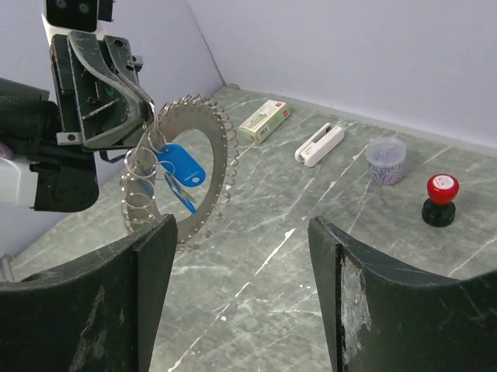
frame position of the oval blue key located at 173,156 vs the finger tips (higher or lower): higher
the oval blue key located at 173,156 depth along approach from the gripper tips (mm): 81
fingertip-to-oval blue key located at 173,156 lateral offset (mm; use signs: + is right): -58
